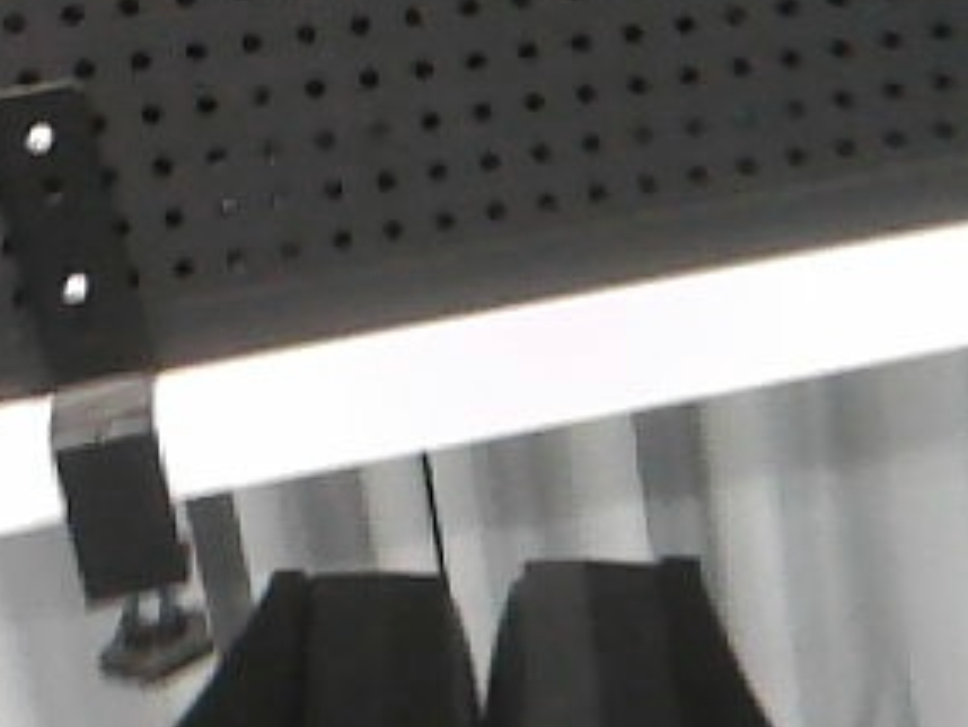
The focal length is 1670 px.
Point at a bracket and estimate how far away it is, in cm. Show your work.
Position in the image: (38, 126)
Opposite edges: (32, 88), (165, 675)
Apparent size = √((165 - 32)² + (675 - 88)²) = 602 px
Real size ≈ 18.0 cm
Distance from the camera = focal length · real size / apparent size = 1670 · 18.0 / 602 = 49.9 cm
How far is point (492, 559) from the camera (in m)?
1.280
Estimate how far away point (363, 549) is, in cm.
126.6
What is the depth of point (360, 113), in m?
0.488
